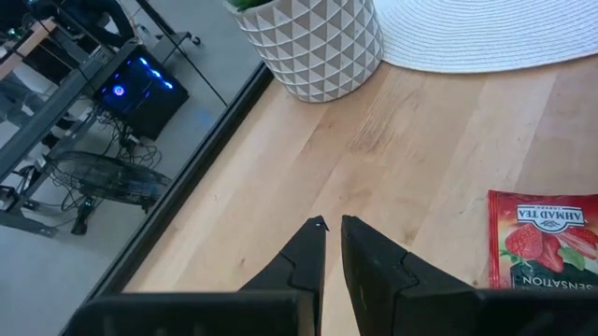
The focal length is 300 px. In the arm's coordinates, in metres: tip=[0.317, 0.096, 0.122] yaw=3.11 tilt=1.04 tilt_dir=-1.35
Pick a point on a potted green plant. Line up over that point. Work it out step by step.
Potted green plant: at (314, 37)
Going straight down, the gripper lands at: (392, 303)
Offset right in the image ≈ -0.017 m
Offset up in the image ≈ 0.209 m
Image right, in the arm's axes = (cos(yaw), sin(yaw)) = (cos(3.11), sin(3.11)) = (-1.000, 0.032)
Image up, in the arm's axes = (-sin(yaw), cos(yaw)) = (-0.032, -1.000)
Move = offset right × image right + offset up × image up = -0.017 × (-1.000, 0.032) + 0.209 × (-0.032, -1.000) = (0.010, -0.210) m
New position = tip + move = (0.317, 0.096) + (0.010, -0.210) = (0.327, -0.114) m
Length of the move = √(0.010² + (-0.210)²) = 0.210 m
Lined up already (within 0.02 m)? 0.210 ≥ 0.02, so no
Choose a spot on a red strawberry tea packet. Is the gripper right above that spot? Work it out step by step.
Red strawberry tea packet: at (543, 225)
Going straight down, the gripper lands at: (392, 303)
Offset right in the image ≈ 0.101 m
Offset up in the image ≈ 0.034 m
Image right, in the arm's axes = (cos(yaw), sin(yaw)) = (cos(3.11), sin(3.11)) = (-1.000, 0.032)
Image up, in the arm's axes = (-sin(yaw), cos(yaw)) = (-0.032, -1.000)
Move = offset right × image right + offset up × image up = 0.101 × (-1.000, 0.032) + 0.034 × (-0.032, -1.000) = (-0.102, -0.031) m
New position = tip + move = (0.317, 0.096) + (-0.102, -0.031) = (0.215, 0.065) m
Length of the move = √((-0.102)² + (-0.031)²) = 0.107 m
Lined up (within 0.02 m)? 0.107 ≥ 0.02, so no
